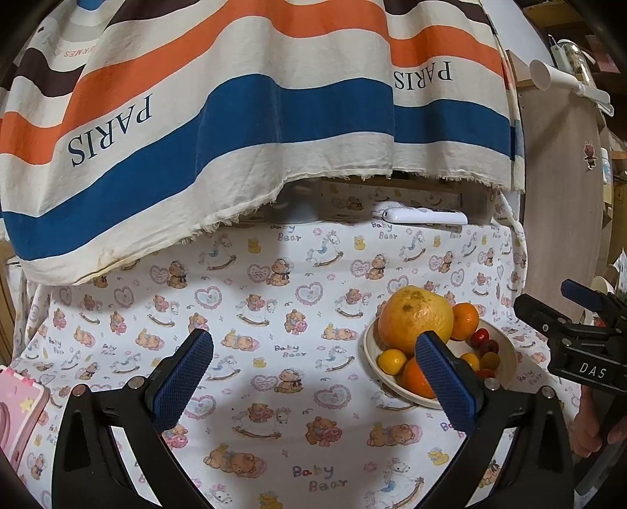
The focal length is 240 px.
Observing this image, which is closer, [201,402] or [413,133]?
[201,402]

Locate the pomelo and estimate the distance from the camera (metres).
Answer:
(415,318), 0.222 metres

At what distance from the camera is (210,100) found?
0.16 meters

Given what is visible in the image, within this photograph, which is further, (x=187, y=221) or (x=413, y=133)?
(x=413, y=133)

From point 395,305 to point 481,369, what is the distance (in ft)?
0.41

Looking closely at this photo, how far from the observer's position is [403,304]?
23.7 cm

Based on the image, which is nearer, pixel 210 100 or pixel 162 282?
pixel 210 100

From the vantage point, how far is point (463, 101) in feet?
0.75

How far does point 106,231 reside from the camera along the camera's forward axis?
186 mm

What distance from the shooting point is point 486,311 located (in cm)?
35.3

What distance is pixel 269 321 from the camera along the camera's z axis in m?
0.31

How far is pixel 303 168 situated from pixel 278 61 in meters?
0.13

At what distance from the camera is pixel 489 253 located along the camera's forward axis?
377mm

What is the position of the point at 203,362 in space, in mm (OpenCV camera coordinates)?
(-50, 46, 95)

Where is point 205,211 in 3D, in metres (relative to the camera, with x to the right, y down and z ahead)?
(-0.087, -0.041, 0.178)

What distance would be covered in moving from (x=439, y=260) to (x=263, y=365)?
0.980 ft

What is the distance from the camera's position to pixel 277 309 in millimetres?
311

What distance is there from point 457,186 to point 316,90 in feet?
1.13
